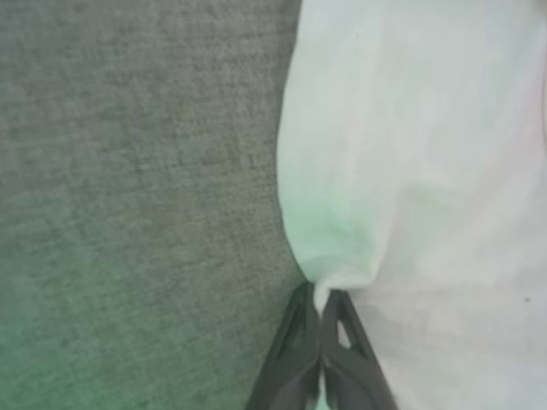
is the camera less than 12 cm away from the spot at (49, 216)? Yes.
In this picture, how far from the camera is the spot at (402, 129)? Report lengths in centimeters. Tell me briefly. Approximately 8.3 cm.
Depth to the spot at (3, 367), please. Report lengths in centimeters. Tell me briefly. 7.2 cm or so.
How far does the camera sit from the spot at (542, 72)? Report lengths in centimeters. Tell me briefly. Looks like 8.8 cm.
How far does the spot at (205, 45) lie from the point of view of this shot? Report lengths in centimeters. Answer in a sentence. I'd estimate 7.3 cm.
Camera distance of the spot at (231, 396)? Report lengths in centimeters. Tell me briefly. Estimated at 8.0 cm.
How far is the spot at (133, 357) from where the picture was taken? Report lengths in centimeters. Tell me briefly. Maybe 7.6 cm.
